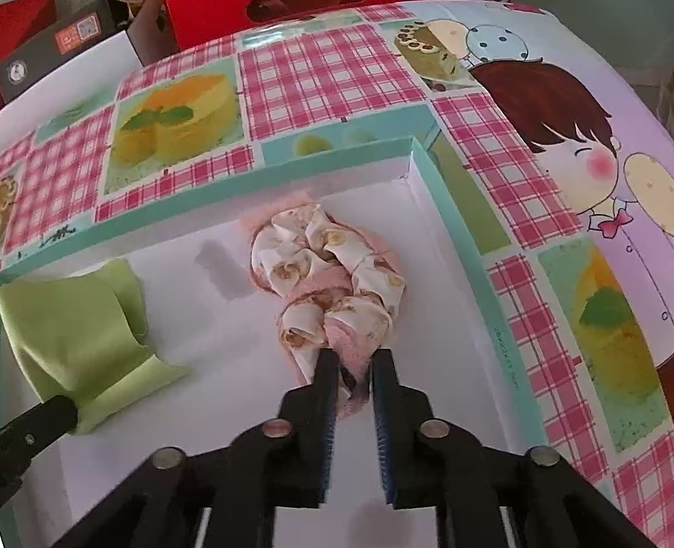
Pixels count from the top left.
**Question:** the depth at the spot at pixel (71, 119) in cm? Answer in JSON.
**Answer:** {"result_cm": 26.4}

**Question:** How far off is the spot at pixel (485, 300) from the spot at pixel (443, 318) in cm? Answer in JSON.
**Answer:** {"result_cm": 2.4}

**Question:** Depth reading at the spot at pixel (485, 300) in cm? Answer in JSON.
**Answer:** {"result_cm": 13.9}

